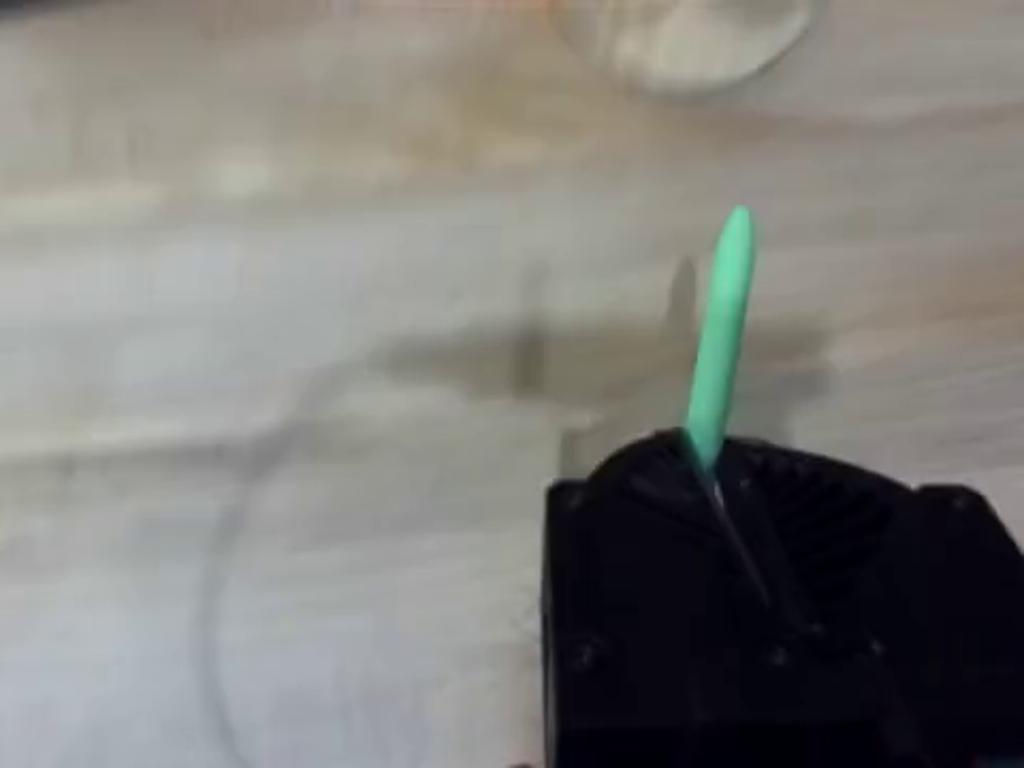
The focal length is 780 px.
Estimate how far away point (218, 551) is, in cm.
30.8
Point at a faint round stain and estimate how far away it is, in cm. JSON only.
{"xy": [696, 33], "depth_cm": 29.9}
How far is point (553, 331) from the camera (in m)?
0.307
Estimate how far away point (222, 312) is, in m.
0.312
